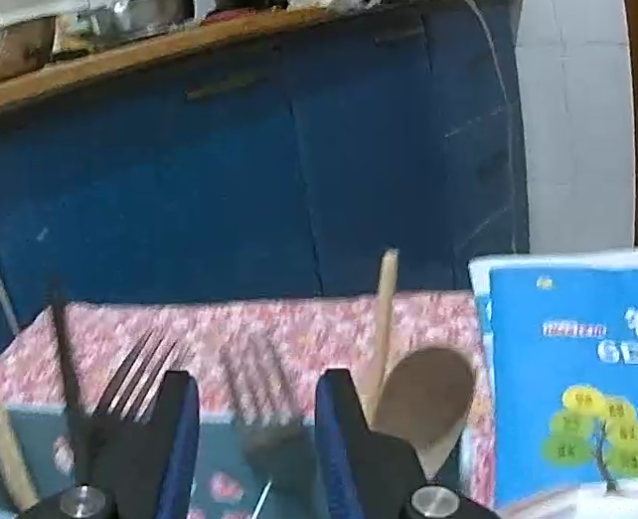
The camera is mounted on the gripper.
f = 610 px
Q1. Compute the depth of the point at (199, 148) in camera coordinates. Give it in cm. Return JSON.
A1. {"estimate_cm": 76.3}

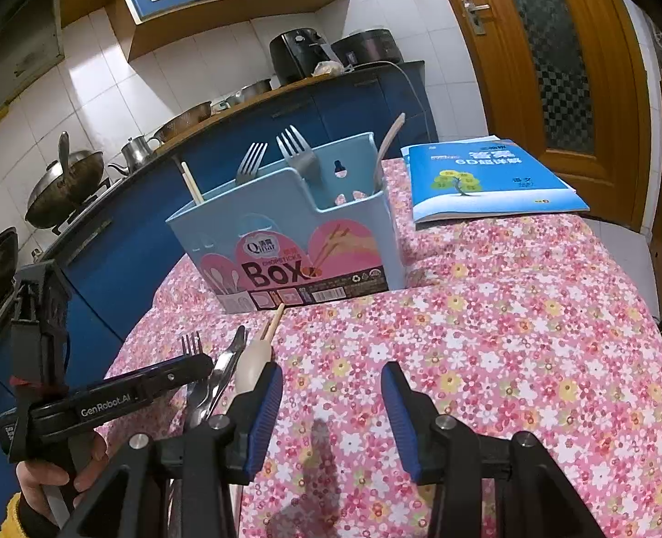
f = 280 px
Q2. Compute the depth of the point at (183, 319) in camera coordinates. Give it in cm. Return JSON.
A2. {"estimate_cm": 29.6}

